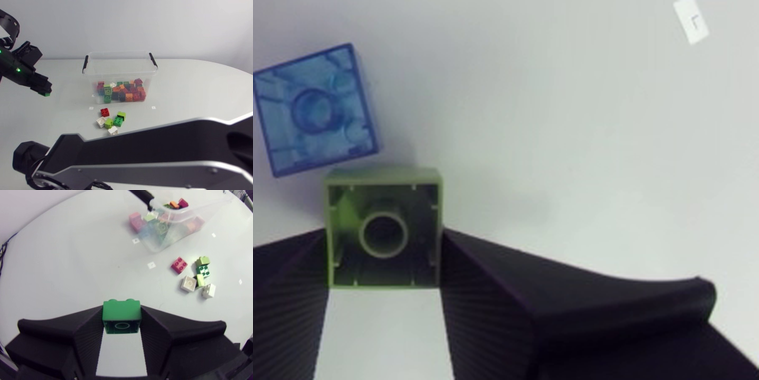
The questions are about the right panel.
### Check if point 388,282 is closer to camera than point 655,64. (yes/no)
yes

### depth from camera for the lime-green brick seen at 383,214
(Unit: mm)
93 millimetres

### Assess if the translucent blue brick seen at 312,112 is at a larger distance from the camera than point 423,118. (yes/no)
no

### What's the distance between the lime-green brick seen at 383,214 and the translucent blue brick seen at 312,112? (Unit: mm)
35 millimetres

### Is point 526,38 nearer to the camera than point 677,172, or the other way round?
point 526,38

### How far apart, point to point, are point 526,38 and point 677,172? (Unit: mm)
81 millimetres

### What's the depth of point 474,49 in this frame? (Unit: mm)
121 millimetres

